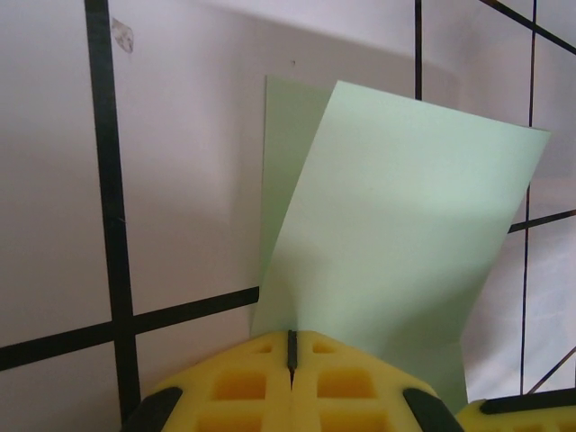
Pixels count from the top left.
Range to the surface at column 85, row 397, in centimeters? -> 7 cm.
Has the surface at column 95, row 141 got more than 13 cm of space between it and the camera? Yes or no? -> No.
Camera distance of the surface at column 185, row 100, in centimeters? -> 7 cm.
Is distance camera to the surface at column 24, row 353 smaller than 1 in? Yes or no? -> No.
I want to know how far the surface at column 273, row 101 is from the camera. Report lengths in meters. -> 0.09 m.
